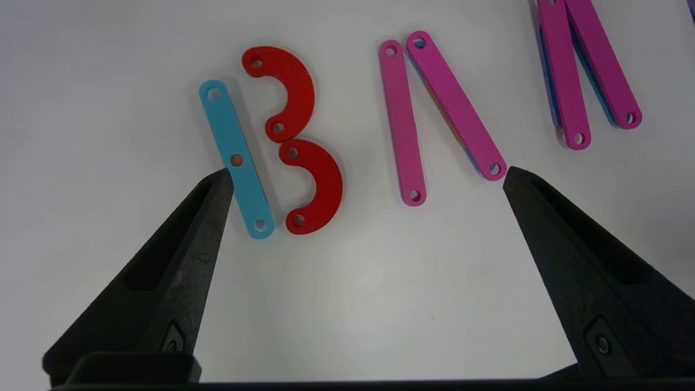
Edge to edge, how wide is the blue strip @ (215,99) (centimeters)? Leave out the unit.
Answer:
2
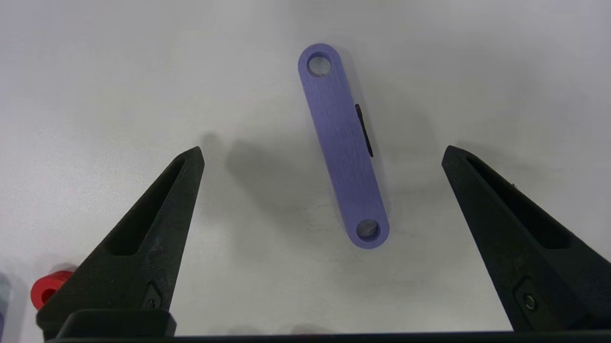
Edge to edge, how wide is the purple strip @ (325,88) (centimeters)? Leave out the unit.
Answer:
2
